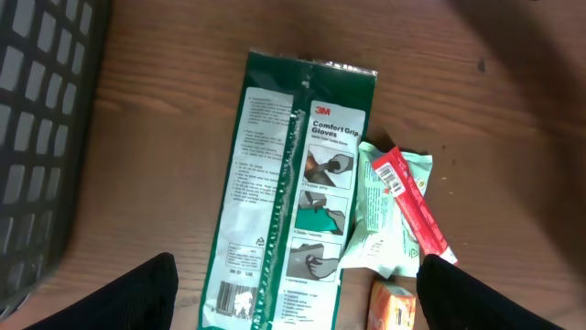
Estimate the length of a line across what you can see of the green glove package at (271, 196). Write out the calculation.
Physical size: about 13.2 cm
Edges: (224, 189), (353, 210)
Apparent size = sqrt((353 - 224)^2 + (210 - 189)^2) = 131 px
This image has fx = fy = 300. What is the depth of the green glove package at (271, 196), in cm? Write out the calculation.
Distance = focal length * physical size / apparent size = 300 * 13.2 / 131 = 30.2 cm
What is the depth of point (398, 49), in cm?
33.8
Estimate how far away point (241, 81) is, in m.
0.317
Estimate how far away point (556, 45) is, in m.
0.358
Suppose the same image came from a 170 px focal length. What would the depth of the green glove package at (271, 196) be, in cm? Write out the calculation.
Distance = focal length * physical size / apparent size = 170 * 13.2 / 131 = 17.1 cm
